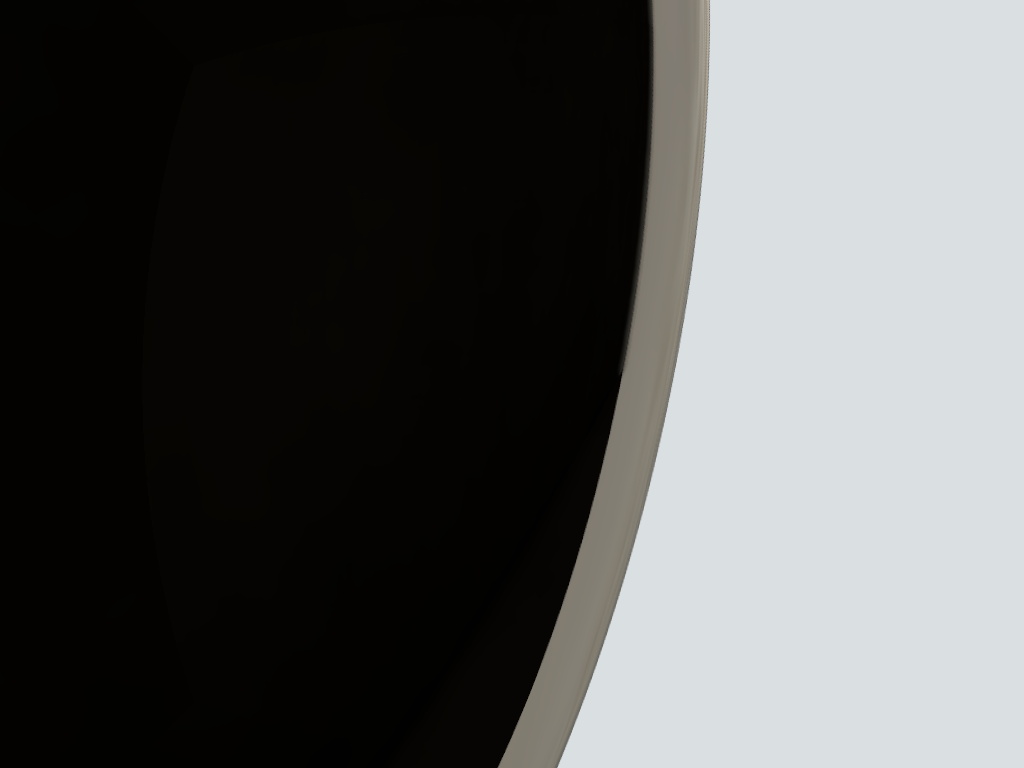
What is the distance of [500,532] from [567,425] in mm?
270

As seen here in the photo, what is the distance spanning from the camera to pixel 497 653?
1.555ft

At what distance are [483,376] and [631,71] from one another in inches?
29.57

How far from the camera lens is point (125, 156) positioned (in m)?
0.096

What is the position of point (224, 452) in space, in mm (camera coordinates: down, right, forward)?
(27, -113, 160)

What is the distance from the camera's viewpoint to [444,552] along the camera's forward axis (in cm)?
38.4

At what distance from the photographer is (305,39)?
0.143 metres

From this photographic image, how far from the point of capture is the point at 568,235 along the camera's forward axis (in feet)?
1.799

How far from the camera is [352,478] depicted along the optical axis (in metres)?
0.246

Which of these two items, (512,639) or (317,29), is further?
(512,639)

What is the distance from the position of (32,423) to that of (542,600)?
56.7cm

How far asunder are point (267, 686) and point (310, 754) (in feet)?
0.315

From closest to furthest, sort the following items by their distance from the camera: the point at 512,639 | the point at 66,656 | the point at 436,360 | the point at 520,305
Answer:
the point at 66,656 → the point at 436,360 → the point at 520,305 → the point at 512,639

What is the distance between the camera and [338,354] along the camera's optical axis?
21.8cm

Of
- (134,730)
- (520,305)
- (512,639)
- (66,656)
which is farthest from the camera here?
(512,639)

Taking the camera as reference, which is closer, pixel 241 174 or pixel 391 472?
pixel 241 174

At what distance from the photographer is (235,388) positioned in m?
0.161

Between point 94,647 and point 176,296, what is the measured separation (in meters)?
0.131

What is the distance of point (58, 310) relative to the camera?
88 mm

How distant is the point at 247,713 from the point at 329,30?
33.0cm

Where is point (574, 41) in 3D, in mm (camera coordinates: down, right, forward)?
(-388, 71, 433)

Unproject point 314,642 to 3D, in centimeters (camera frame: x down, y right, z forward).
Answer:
(15.0, -11.5, 22.8)

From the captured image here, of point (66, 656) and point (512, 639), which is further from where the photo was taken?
point (512, 639)
